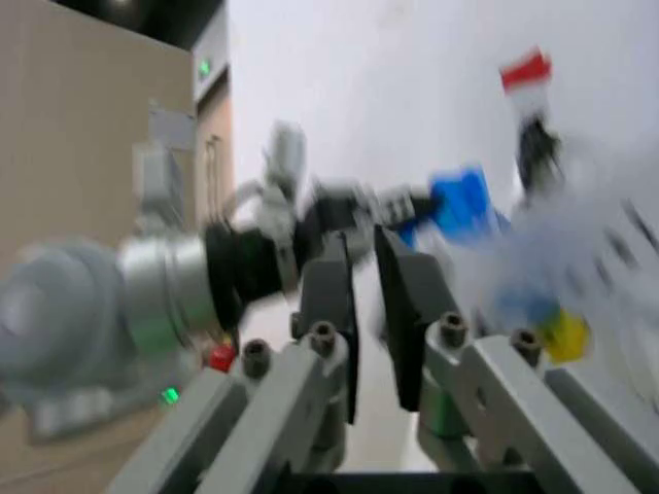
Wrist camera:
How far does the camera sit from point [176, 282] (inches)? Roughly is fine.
9 in
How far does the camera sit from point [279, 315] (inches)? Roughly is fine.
32 in
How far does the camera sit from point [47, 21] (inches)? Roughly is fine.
70 in
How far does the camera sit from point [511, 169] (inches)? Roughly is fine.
18 in
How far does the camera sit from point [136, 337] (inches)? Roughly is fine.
9 in
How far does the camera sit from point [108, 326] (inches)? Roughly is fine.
9 in
